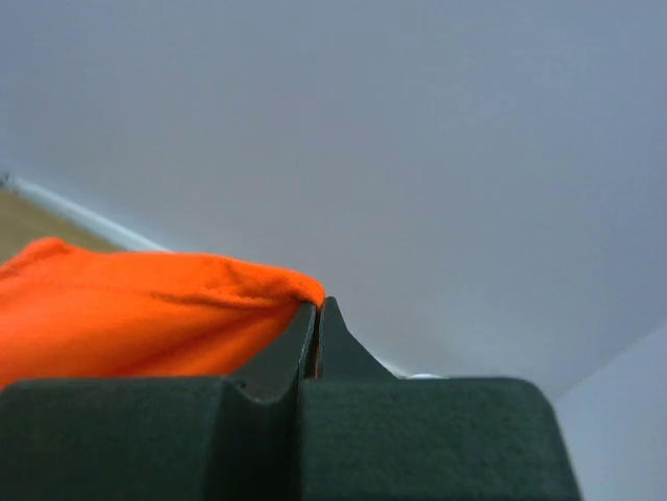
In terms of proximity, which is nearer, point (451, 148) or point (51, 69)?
point (451, 148)

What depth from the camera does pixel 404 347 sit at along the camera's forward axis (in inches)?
29.10

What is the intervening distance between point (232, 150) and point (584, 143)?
1.528 feet

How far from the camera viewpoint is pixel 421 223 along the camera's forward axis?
583 mm

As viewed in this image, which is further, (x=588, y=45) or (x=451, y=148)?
(x=451, y=148)

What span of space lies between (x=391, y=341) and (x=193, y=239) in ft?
1.359

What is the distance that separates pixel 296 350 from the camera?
0.096m

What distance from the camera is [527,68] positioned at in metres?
0.422

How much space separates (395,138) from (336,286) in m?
0.290

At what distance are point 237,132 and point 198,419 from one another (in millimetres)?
617

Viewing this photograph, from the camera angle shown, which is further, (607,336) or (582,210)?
(607,336)

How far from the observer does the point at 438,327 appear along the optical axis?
0.685 metres

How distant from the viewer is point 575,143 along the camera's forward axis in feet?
1.473

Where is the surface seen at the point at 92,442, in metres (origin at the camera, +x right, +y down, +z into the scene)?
(-0.019, 0.014, 0.031)

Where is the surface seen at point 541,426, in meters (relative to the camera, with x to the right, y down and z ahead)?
(0.016, 0.013, 0.032)

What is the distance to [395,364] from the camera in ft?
2.548

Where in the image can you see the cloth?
(136, 308)

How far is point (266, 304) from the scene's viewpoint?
14.2 cm
